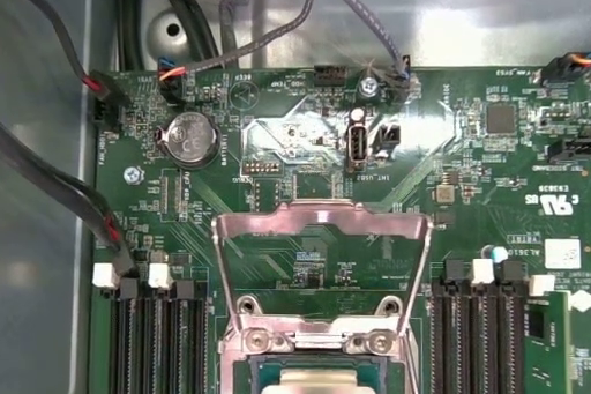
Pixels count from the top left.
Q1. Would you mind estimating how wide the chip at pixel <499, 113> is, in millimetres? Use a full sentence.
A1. The breadth of the chip at pixel <499, 113> is about 11 mm.

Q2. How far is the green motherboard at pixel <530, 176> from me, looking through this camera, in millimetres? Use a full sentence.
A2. The green motherboard at pixel <530, 176> appears at a camera distance of 178 mm.

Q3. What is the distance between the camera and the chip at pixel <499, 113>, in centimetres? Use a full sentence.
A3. Seen from the camera, the chip at pixel <499, 113> lies at a depth of 18 cm.

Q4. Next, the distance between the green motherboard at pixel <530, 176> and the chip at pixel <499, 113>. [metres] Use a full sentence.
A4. The segment joining the green motherboard at pixel <530, 176> and the chip at pixel <499, 113> has a length of 0.03 m.

